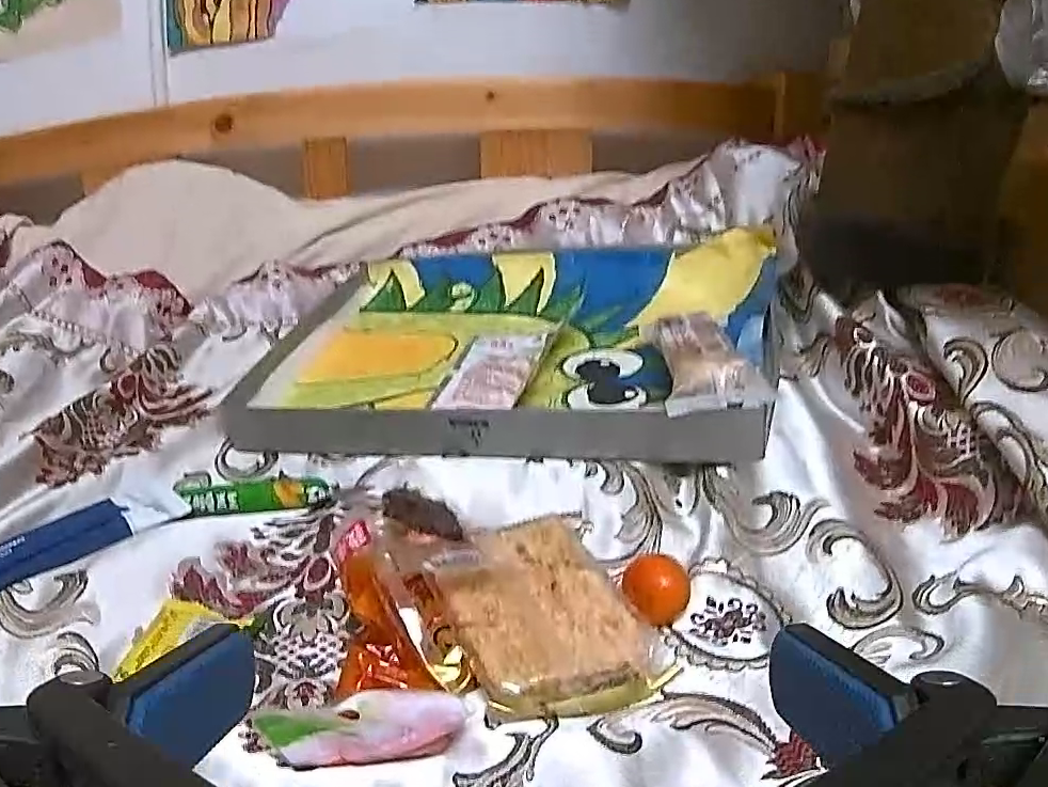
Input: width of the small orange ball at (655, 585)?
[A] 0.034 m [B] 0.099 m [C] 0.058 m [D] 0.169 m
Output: A
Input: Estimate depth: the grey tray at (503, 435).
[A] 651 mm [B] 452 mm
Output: B
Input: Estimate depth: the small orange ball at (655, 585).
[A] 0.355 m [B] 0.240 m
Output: A
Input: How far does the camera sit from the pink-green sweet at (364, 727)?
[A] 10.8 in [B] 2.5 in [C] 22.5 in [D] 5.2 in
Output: A
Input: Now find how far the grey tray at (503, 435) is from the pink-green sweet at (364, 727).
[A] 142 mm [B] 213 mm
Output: B
